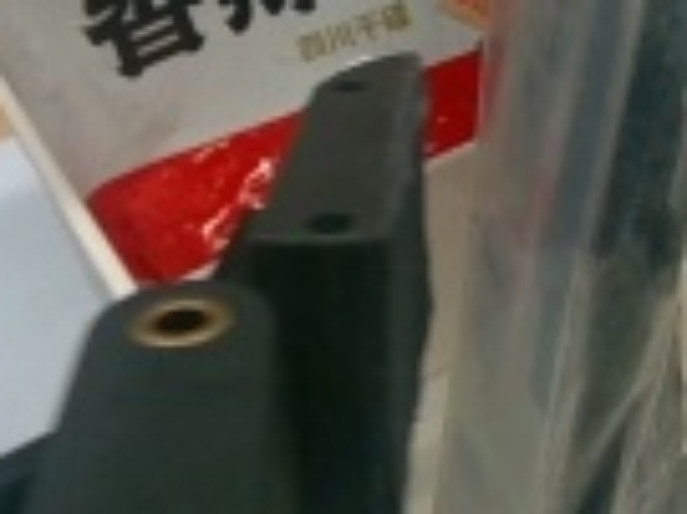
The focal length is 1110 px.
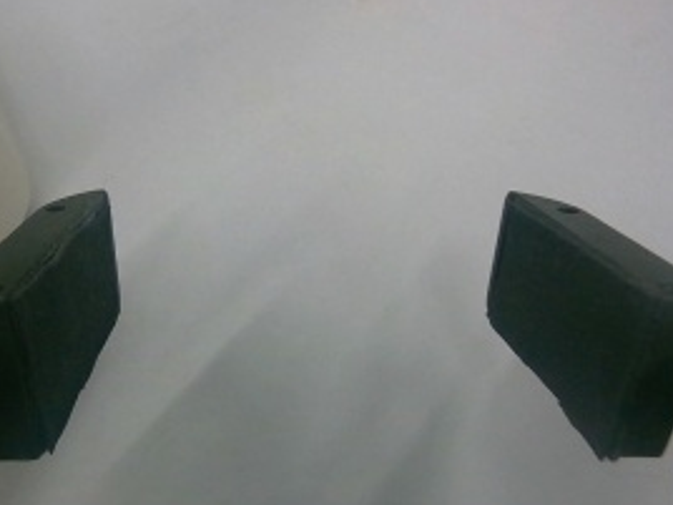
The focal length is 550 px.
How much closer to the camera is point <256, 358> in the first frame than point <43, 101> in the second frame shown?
9.1 cm
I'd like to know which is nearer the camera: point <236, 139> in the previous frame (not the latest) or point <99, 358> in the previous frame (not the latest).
Point <99, 358> in the previous frame (not the latest)
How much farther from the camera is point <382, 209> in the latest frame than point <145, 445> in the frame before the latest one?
8.0 cm
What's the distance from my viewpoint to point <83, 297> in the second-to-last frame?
33.1 cm
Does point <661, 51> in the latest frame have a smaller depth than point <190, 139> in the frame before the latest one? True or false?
True
